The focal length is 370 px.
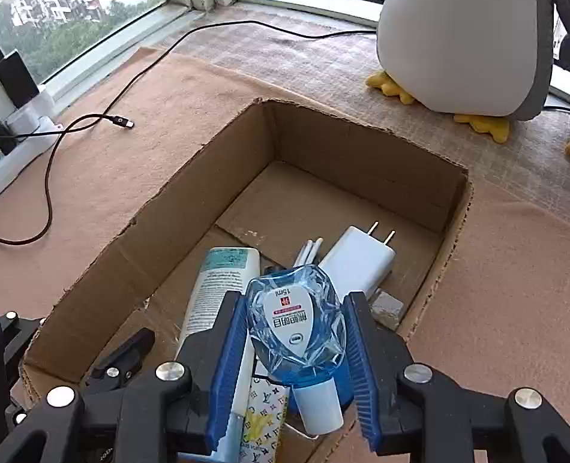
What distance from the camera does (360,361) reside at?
0.287ft

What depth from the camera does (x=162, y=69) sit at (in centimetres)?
43.3

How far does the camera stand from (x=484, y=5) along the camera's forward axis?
0.218m

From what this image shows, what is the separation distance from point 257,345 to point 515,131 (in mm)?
324

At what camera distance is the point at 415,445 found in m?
0.064

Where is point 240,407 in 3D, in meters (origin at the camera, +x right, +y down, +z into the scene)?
(-0.024, 0.094, 0.182)

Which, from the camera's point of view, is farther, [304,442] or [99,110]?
[99,110]

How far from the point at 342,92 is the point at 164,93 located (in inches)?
8.13

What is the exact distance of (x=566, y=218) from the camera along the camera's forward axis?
0.240 metres

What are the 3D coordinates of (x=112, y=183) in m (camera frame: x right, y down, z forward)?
(-0.167, -0.044, 0.330)

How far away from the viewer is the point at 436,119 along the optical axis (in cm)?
31.7

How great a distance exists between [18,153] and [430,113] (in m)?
0.464

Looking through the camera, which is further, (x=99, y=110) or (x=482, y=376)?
(x=99, y=110)

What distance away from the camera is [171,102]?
38.6 cm

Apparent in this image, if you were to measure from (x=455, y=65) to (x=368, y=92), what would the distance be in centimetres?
10.2

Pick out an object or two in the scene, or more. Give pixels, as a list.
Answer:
- small clear blue bottle (296,326)
- cardboard box (437,264)

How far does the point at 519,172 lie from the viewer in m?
0.271

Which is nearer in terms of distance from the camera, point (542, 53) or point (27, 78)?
point (542, 53)
